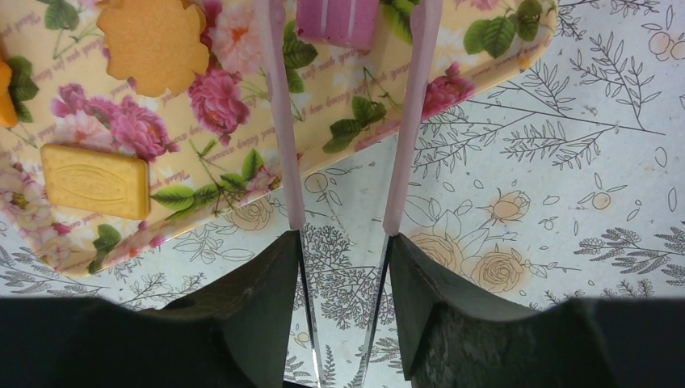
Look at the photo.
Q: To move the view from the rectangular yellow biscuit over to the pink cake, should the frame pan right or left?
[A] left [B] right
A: B
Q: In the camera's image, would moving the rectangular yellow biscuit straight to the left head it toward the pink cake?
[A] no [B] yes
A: A
